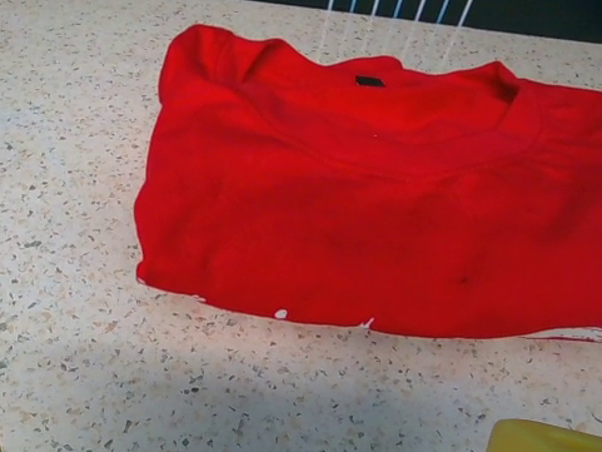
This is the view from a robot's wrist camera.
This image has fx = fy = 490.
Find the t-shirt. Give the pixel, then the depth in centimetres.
(383,197), 21.4 cm

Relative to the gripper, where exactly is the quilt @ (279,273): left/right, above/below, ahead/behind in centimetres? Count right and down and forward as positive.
quilt not visible

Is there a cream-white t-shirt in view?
no

